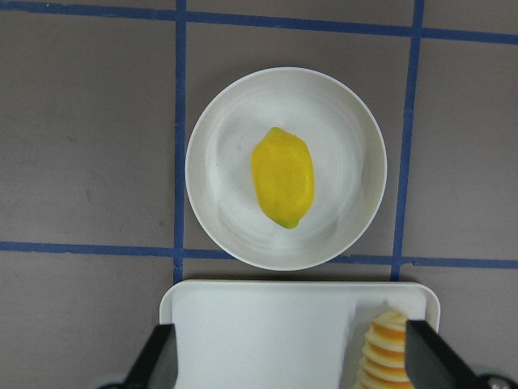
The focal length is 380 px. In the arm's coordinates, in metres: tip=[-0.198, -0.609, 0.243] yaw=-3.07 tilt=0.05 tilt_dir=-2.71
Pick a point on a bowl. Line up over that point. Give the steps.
Bowl: pixel (303, 101)
Spot straight below the gripper: (261, 228)
Offset right in the picture ≈ 0.044 m
Offset up in the picture ≈ 0.129 m
Picture right, in the arm's axes = (cos(yaw), sin(yaw)) = (cos(-3.07), sin(-3.07)) = (-0.997, -0.072)
Picture up, in the arm's axes = (-sin(yaw), cos(yaw)) = (0.072, -0.997)
Move = offset right × picture right + offset up × picture up = 0.044 × (-0.997, -0.072) + 0.129 × (0.072, -0.997) = (-0.035, -0.132) m
New position = tip + move = (-0.198, -0.609) + (-0.035, -0.132) = (-0.233, -0.741) m
Length of the move = √((-0.035)² + (-0.132)²) = 0.137 m
Already lined up (within 0.02 m)? 0.137 ≥ 0.02, so no
